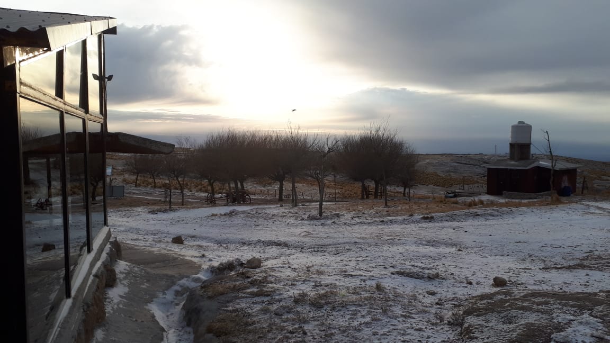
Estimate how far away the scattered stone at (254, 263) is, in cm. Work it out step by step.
Opposite edges: (244, 263), (262, 263)
True size ≈ 35.3 cm
Size in the image = 262 - 244 = 18 px
Focal length ≈ 440 px
Distance from the camera = focal length * true size / size in the image = 440 * 35.3 / 18 = 862.9 cm
